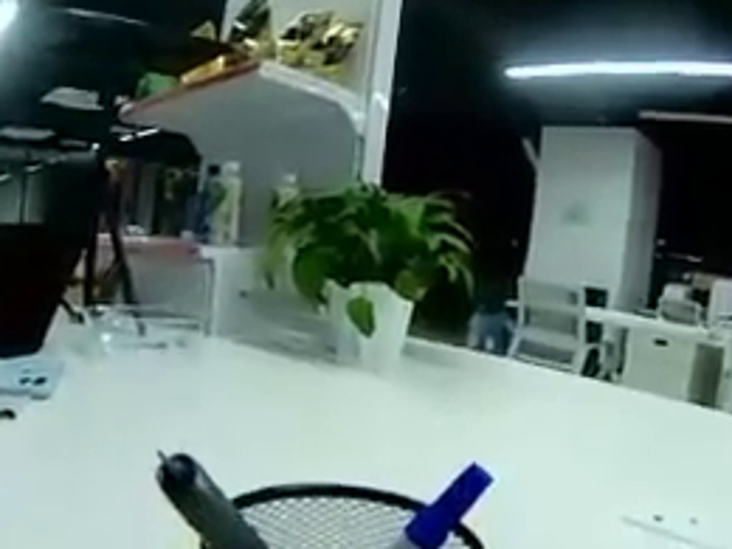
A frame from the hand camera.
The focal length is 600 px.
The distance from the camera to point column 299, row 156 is 1.4 m.
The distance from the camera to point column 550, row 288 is 3.3 m.
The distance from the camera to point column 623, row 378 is 2.9 m.
